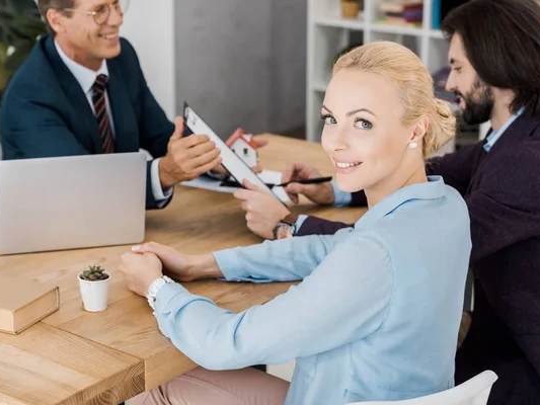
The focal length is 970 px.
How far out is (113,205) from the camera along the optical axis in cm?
222

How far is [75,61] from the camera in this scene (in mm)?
2876

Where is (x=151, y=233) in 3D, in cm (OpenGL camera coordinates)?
(-29, -8, -237)

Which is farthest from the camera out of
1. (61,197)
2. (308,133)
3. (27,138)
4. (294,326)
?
(308,133)

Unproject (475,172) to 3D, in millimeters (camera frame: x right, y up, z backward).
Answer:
(545, 79, -2561)

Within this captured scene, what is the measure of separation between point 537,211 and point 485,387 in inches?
26.8

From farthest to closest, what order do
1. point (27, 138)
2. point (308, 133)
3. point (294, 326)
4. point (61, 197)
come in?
point (308, 133) → point (27, 138) → point (61, 197) → point (294, 326)

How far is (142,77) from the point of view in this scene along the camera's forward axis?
10.2 feet

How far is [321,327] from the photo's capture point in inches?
61.7

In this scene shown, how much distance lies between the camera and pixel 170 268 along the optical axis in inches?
79.6

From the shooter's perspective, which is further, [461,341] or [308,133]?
[308,133]

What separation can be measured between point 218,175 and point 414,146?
45.6 inches

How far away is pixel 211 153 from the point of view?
2.42 meters

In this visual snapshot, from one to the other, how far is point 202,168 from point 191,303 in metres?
0.75

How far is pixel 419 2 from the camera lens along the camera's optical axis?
4.79 m

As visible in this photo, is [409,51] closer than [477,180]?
Yes

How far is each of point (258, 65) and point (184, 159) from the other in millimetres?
3295

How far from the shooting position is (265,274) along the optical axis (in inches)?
80.9

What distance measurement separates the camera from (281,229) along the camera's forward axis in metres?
2.35

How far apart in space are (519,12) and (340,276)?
1.20m

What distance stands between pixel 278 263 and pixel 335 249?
472mm

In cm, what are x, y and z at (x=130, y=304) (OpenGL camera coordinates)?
(-28, -20, -193)

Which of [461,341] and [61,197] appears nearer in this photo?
[61,197]
